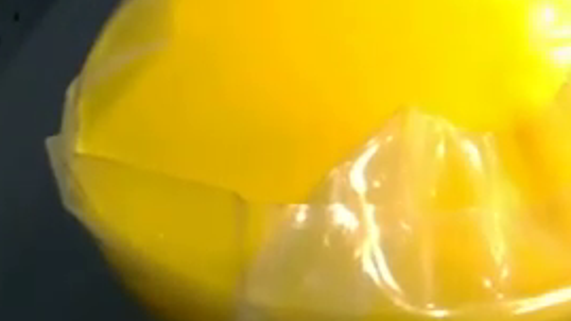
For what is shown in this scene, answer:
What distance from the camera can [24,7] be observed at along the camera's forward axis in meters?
0.469

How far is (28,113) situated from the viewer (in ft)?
1.352

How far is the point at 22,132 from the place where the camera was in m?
0.402

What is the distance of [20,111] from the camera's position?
1.361ft
